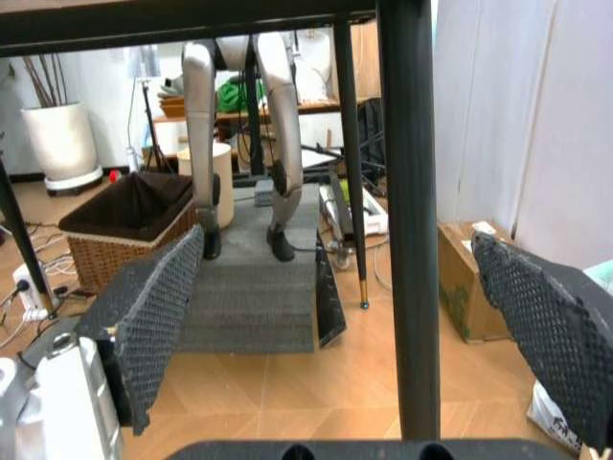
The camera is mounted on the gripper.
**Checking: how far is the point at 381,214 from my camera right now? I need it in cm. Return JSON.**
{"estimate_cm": 157.2}

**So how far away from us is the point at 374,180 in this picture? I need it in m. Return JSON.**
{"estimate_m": 2.008}

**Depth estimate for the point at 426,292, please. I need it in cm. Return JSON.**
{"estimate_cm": 30.7}

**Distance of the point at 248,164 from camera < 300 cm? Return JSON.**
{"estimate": true}

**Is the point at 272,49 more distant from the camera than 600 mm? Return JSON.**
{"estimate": true}

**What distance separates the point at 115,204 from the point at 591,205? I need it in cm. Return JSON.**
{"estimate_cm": 150.1}

